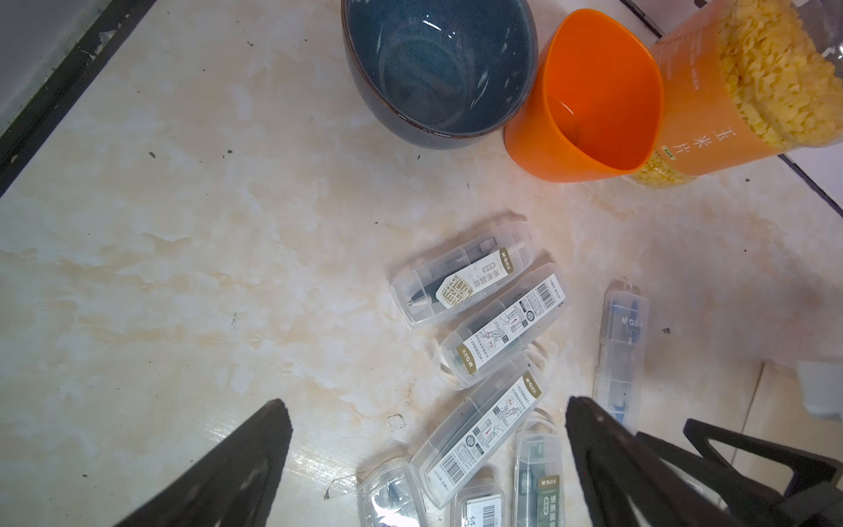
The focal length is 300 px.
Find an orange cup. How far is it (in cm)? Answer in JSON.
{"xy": [584, 128], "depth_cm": 29.2}
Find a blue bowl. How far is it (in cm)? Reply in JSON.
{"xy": [443, 59], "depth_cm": 25.3}
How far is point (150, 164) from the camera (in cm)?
20.0
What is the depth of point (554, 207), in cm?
29.2
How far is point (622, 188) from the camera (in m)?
0.32
